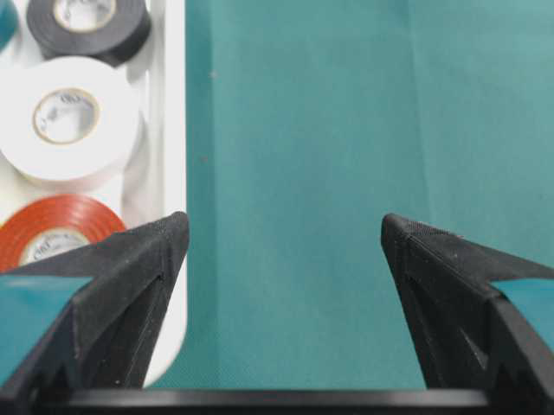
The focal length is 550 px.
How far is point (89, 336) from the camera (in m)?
0.11
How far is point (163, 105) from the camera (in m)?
0.28
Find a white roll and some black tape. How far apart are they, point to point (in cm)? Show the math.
White roll: at (70, 112), depth ≈ 32.1 cm
Black tape: at (114, 42), depth ≈ 31.9 cm
Offset across the image ≈ 4.8 cm
Depth offset = 32.1 − 31.9 = 0.2 cm
Total distance = √(offset across the image² + depth offset²) = √(4.8² + 0.2²) = 4.8 cm
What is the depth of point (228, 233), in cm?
29.6
